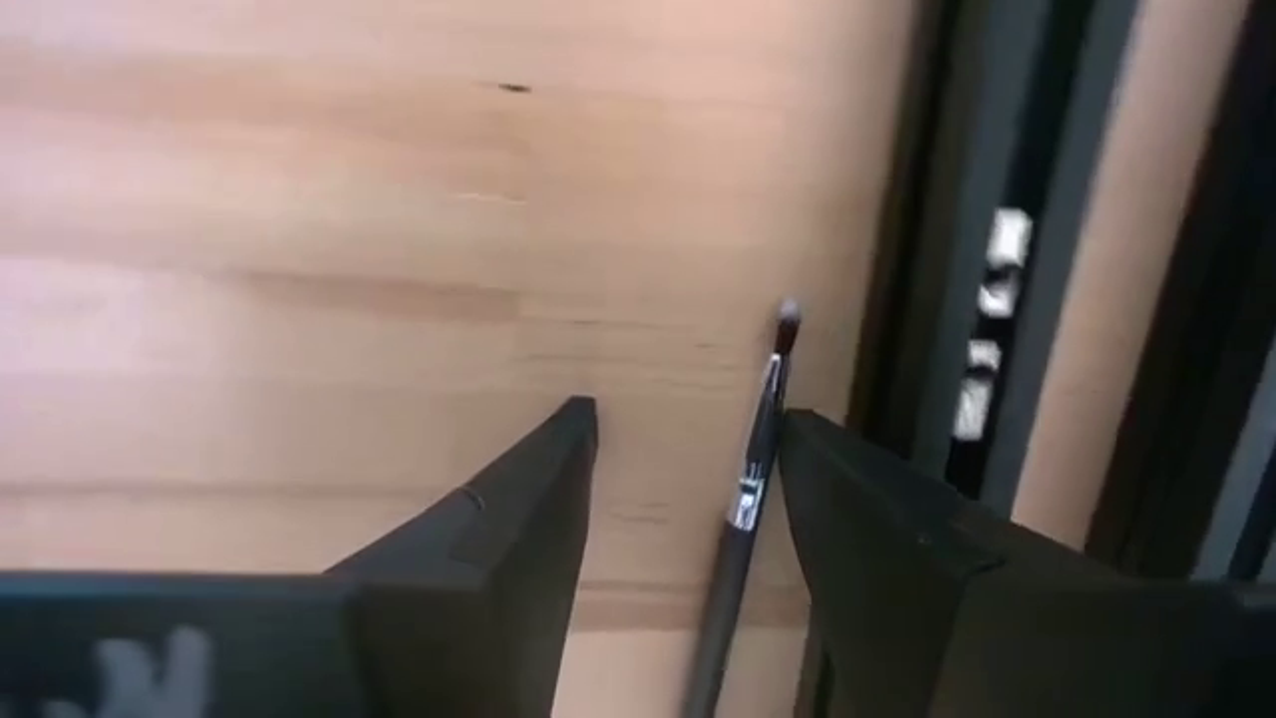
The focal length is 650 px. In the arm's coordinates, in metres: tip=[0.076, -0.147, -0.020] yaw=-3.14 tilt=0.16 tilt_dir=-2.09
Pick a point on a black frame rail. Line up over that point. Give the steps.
Black frame rail: at (938, 300)
Where the gripper would land: (694, 471)
Gap right in the image ≈ 0.030 m
Gap up in the image ≈ 0.031 m
Image right, in the arm's axes = (cos(yaw), sin(yaw)) = (cos(-3.14), sin(-3.14)) = (-1.000, -0.002)
Image up, in the arm's axes = (-sin(yaw), cos(yaw)) = (0.002, -1.000)
Move = gap right * image right + gap up * image up = 0.030 * (-1.000, -0.002) + 0.031 * (0.002, -1.000) = (-0.030, -0.031) m
Goal = tip + move = (0.076, -0.147) + (-0.030, -0.031) = (0.046, -0.178) m
Distance to move = sqrt((-0.030)^2 + (-0.031)^2) = 0.043 m
Lined up before moving (within 0.02 m)? 0.043 >= 0.02, so no
